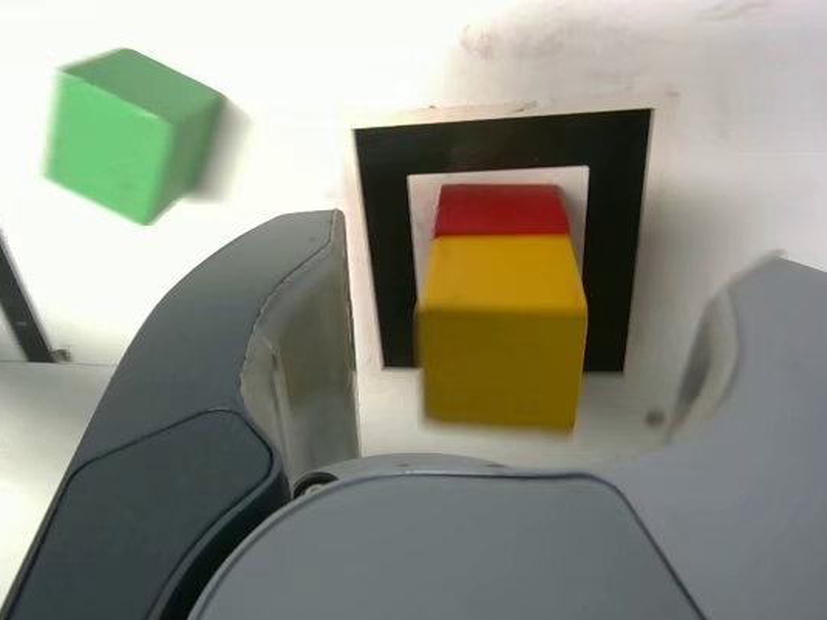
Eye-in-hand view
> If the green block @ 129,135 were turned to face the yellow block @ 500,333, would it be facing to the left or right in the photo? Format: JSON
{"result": "right"}
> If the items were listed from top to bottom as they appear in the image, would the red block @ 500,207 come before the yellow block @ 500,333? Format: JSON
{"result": "yes"}
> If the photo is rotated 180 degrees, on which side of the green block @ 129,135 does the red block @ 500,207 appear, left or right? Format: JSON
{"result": "left"}
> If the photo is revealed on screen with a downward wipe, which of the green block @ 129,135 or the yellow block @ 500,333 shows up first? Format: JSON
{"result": "the green block"}
